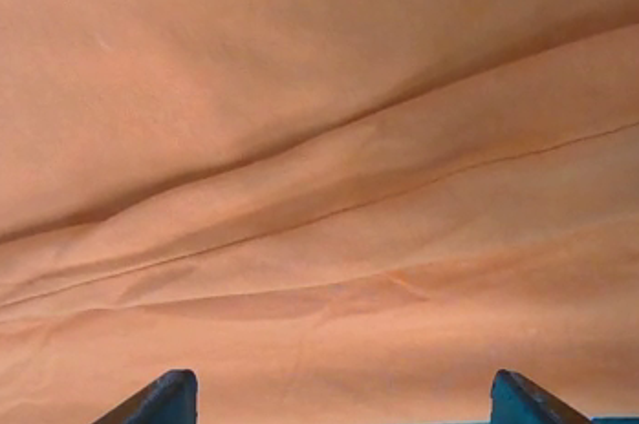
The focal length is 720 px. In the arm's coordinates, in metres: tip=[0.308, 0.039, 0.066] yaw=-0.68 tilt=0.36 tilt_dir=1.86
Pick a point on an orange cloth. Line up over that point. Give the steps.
Orange cloth: at (345, 134)
Spot straight below the gripper: (405, 242)
Gap right in the picture: about -0.017 m
Gap up in the picture: about 0.029 m
Picture right, in the arm's axes = (cos(yaw), sin(yaw)) = (cos(-0.68), sin(-0.68)) = (0.778, -0.629)
Picture up, in the arm's axes = (-sin(yaw), cos(yaw)) = (0.629, 0.778)
Move = gap right * picture right + gap up * picture up = -0.017 * (0.778, -0.629) + 0.029 * (0.629, 0.778) = (0.005, 0.033) m
Goal = tip + move = (0.308, 0.039) + (0.005, 0.033) = (0.313, 0.072) m
Distance to move = sqrt(0.005^2 + 0.033^2) = 0.033 m
Lined up before the move (within 0.02 m)? 0.033 >= 0.02, so no
